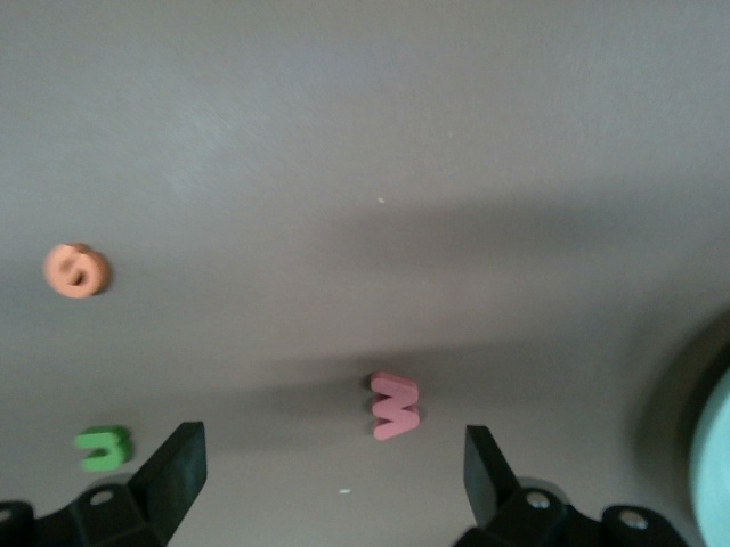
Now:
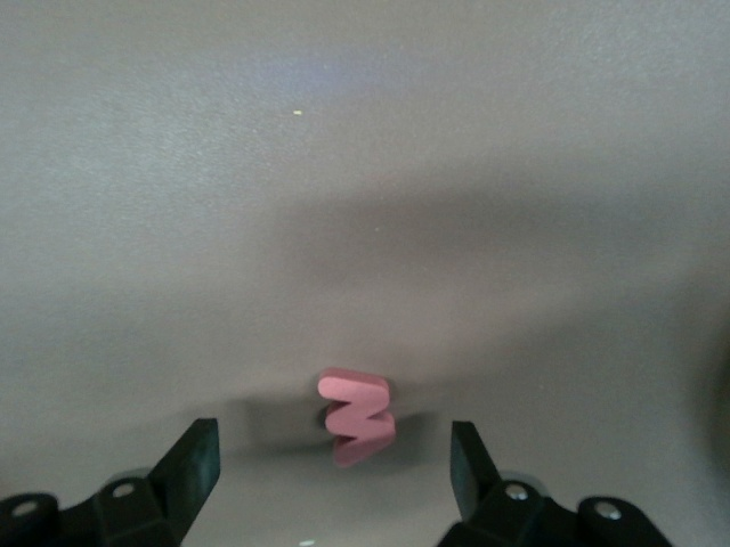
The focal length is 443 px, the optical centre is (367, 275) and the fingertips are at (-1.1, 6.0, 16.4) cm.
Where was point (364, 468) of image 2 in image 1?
[397, 441]
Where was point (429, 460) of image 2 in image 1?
[452, 436]
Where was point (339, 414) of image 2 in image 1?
[381, 403]
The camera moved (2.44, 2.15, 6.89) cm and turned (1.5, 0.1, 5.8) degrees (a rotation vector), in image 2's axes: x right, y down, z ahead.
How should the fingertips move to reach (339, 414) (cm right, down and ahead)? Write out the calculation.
In image 1: (381, 403)
Lens distortion: small
Corrected for the turn = (381, 403) rotated by (-1.5, -0.1, -5.8) degrees = (394, 414)
Shift in x = 394 - 339 = 55 px
Pixels from centre = 394 - 367 = 27 px
Depth = (focal length * move right - pixels from centre * move ahead) / shift = (443 * 2.44 - 27 * 6.89) / 55 = (1080.92 - 186.03) / 55 = 894.89 / 55 = 16.3 cm
Right of the camera = (x - centre x) * depth / focal length = (339 - 367) * 16.3 / 443 = -1.0 cm
Down from the camera = (y - centre y) * depth / focal length = (414 - 275) * 16.3 / 443 = 5.1 cm
From the fingertips = (right, down, depth) - fingertips = (-1.0, 5.1, 16.3) - (-1.1, 6.0, 16.4) = (0.1, -0.9, -0.1) cm
Between the fingers? yes
